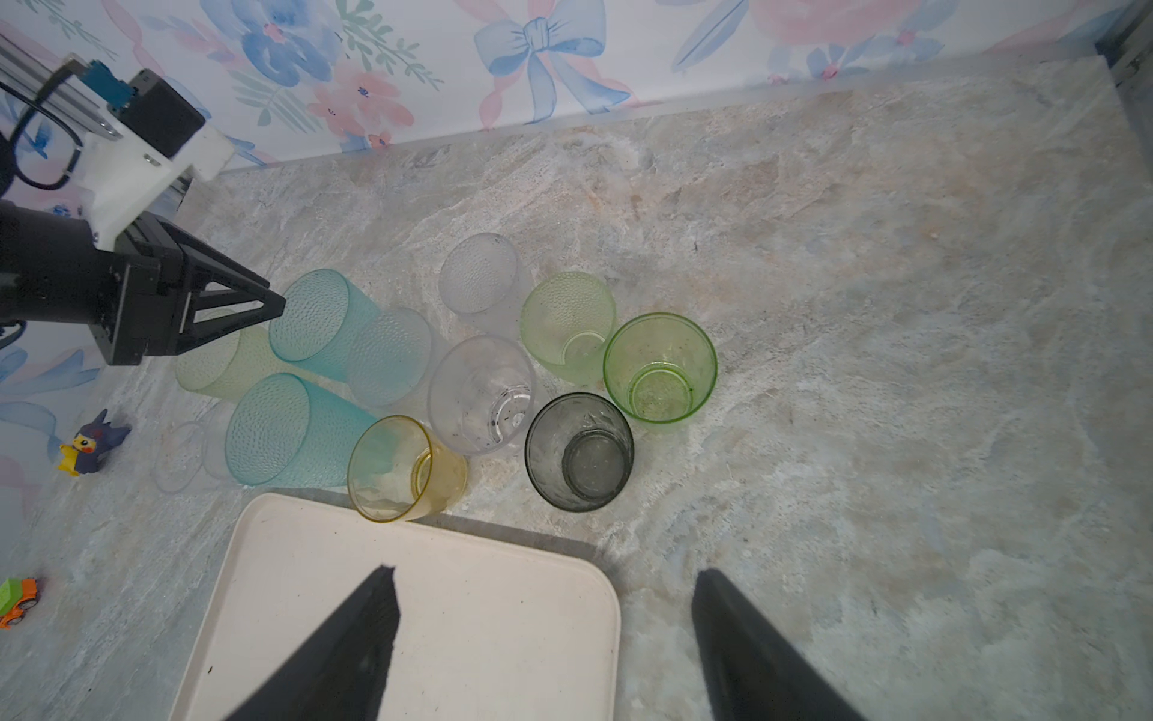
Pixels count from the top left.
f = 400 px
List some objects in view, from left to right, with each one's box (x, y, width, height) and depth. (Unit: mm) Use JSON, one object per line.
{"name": "clear glass cup", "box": [153, 401, 83, 94], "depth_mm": 468}
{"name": "white tray", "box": [171, 494, 449, 227], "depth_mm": 316}
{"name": "clear glass cup", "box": [225, 374, 152, 114], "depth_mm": 298}
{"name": "clear glass cup", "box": [268, 269, 112, 113], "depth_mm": 329}
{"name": "clear glass cup", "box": [347, 308, 99, 102], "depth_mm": 315}

